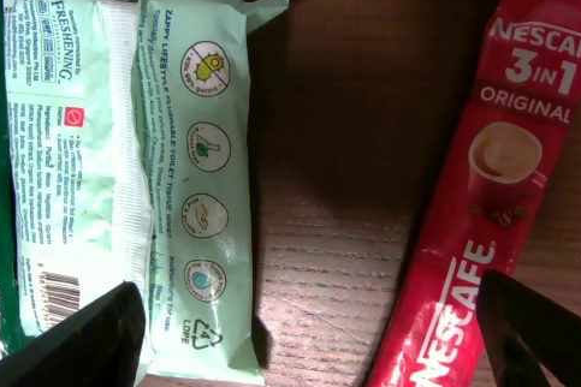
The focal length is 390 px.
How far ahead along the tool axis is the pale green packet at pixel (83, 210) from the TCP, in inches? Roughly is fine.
1 in
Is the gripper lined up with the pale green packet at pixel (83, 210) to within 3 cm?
Nope
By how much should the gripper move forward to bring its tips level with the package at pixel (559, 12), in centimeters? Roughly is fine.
4 cm
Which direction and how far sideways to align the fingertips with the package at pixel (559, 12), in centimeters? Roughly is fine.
7 cm right
